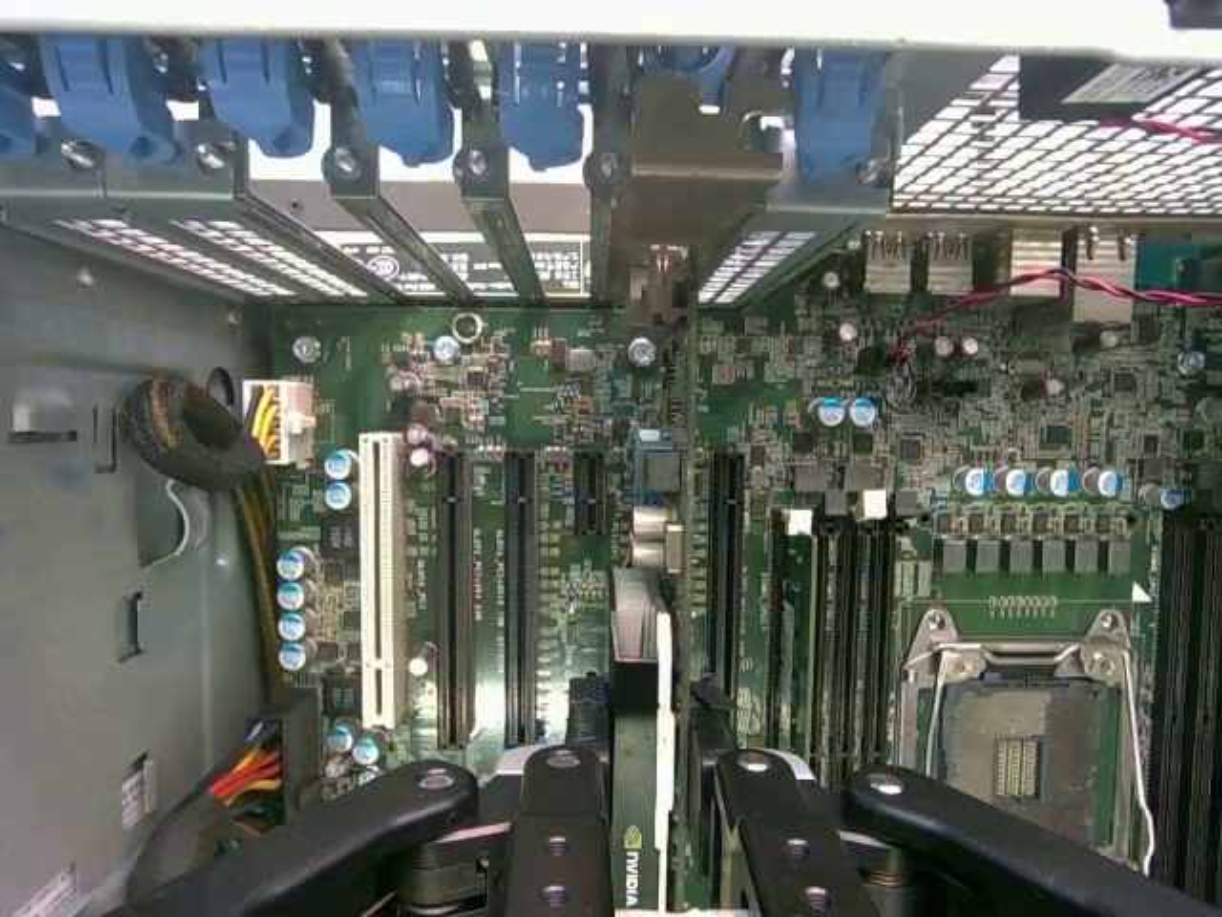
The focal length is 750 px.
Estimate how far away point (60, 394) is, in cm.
14.5
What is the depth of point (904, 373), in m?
0.228
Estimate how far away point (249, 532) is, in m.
0.218
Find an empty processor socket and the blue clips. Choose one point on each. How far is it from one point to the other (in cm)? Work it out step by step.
Empty processor socket: at (1011, 736), depth ≈ 23.5 cm
Blue clips: at (413, 85), depth ≈ 10.0 cm
Offset across the image ≈ 20.4 cm
Depth offset = 23.5 - 10.0 = 13.5 cm
Distance = √(offset across the image² + depth offset²) = √(20.4² + 13.5²) = 24.5 cm
